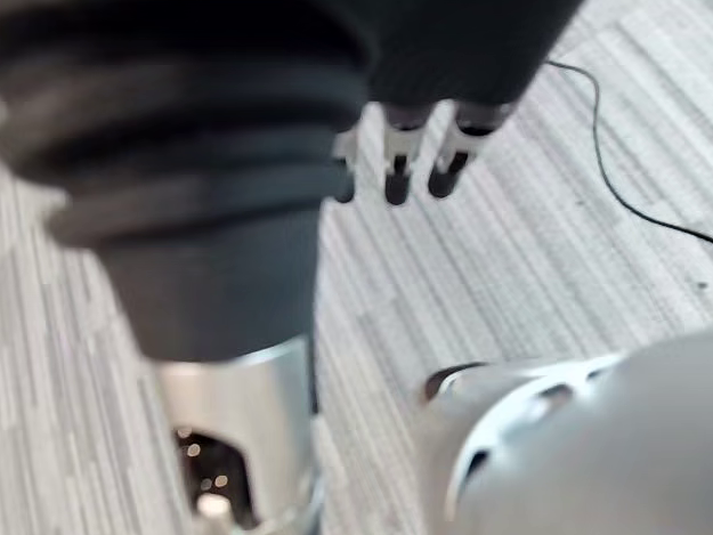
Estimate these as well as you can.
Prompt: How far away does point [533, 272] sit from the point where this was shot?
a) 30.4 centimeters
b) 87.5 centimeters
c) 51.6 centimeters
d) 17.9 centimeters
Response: c

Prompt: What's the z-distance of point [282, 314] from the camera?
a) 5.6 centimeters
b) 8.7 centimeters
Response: b

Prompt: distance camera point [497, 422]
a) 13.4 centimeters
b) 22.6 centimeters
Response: b

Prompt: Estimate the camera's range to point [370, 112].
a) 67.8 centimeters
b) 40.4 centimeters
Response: a

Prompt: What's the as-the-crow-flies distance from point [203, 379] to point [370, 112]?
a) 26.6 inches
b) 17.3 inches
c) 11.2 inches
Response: a

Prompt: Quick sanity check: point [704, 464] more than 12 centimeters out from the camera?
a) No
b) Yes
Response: b

